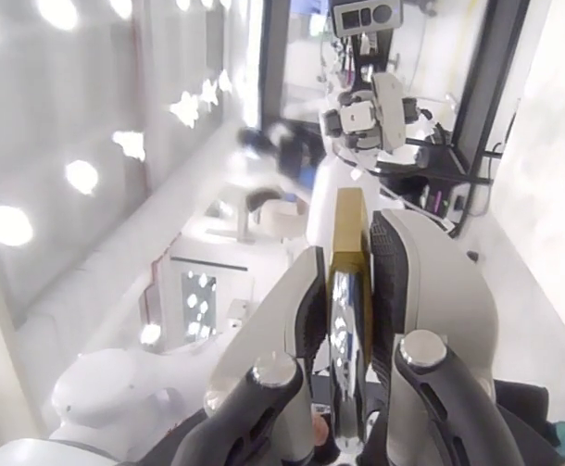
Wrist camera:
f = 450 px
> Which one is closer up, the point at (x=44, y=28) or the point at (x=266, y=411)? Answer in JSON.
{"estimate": "point at (x=266, y=411)"}
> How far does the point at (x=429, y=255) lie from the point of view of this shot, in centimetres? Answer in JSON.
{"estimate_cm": 11}
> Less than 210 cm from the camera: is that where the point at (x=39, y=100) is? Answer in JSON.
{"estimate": false}
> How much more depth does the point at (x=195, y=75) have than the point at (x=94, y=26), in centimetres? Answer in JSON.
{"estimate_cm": 129}
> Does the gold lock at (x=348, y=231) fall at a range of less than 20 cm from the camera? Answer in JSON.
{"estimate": true}
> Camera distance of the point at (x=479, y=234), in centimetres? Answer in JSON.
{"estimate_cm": 237}
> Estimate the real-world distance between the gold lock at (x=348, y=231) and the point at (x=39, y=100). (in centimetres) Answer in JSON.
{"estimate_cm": 493}
